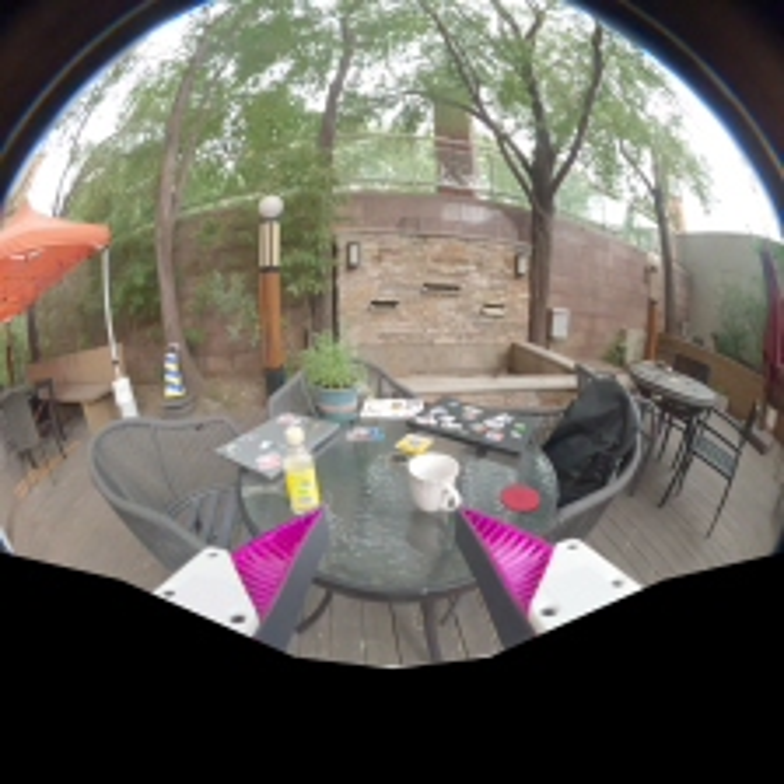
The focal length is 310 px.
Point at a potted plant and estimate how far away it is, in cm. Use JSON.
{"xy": [334, 369], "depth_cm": 90.4}
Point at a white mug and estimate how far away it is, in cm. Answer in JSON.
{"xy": [425, 495], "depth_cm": 61.5}
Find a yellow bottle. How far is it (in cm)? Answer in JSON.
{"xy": [299, 463], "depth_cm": 58.0}
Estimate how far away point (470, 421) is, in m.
0.97
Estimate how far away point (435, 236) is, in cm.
339.9
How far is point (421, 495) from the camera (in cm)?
62.2
